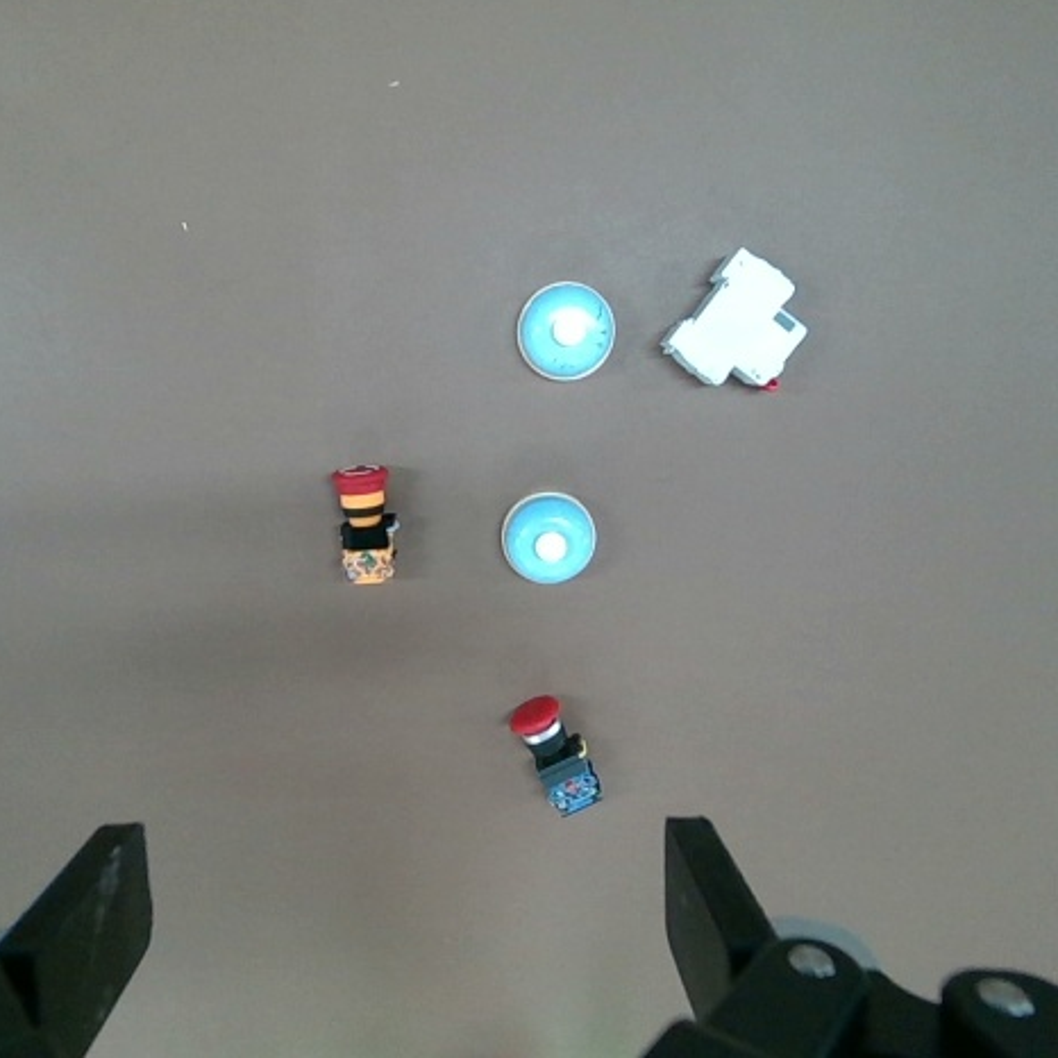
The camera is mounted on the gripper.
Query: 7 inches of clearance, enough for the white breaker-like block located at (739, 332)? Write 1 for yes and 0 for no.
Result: 1
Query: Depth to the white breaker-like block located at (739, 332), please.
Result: It's roughly 0.552 meters from the lens.
